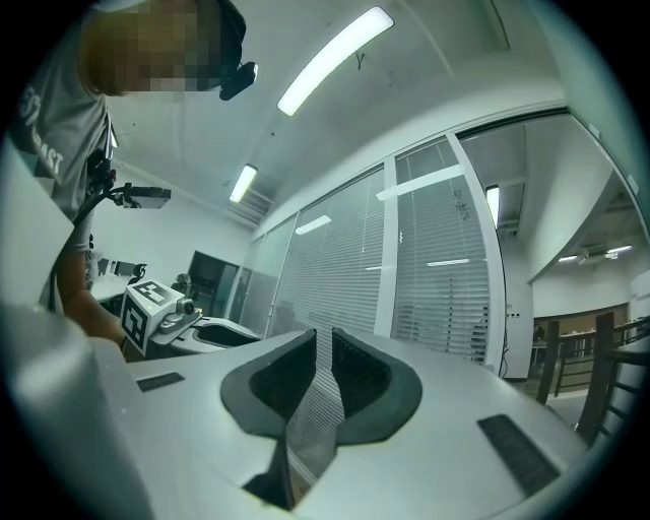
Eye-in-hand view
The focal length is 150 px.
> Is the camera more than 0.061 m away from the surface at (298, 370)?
yes
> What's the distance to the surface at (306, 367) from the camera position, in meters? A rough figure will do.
~0.09 m
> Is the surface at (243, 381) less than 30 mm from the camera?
no
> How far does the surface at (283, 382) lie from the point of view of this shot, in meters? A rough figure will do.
~0.07 m
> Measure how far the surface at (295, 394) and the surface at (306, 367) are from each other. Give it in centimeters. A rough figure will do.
~2 cm
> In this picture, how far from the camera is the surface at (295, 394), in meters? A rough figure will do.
~0.08 m
